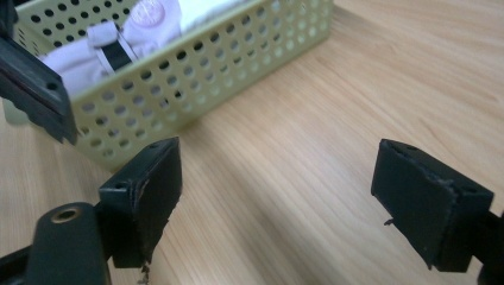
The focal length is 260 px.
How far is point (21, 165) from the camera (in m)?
0.246
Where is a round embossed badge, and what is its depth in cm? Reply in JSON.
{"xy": [147, 13], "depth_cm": 23.4}
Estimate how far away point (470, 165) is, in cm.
18.1
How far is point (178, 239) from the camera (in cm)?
18.5
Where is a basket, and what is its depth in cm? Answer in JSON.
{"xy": [132, 111], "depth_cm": 20.1}
